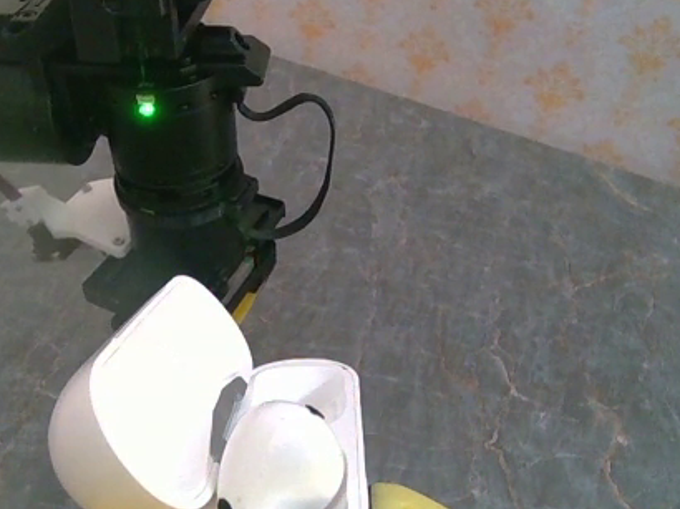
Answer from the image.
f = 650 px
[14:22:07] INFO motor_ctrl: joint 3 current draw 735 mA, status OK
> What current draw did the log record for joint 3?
735 mA
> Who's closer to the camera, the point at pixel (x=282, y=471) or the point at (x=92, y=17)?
The point at pixel (x=282, y=471) and the point at (x=92, y=17) differ in depth, and the closer of them is the point at pixel (x=282, y=471).
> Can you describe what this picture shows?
A black robot arm with a glowing green light stands on a grey, veined surface, with an open white container in front of it and a patterned wall behind.
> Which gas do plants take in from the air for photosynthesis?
Carbon dioxide
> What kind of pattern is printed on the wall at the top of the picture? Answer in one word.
Floral
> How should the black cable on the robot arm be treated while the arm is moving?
Keep it clear of the moving joints so it doesn't snag or get pulled.
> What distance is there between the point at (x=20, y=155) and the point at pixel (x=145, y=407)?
The vector from the point at (x=20, y=155) to the point at pixel (x=145, y=407) has a length of 231 mm.
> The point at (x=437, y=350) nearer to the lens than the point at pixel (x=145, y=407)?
No
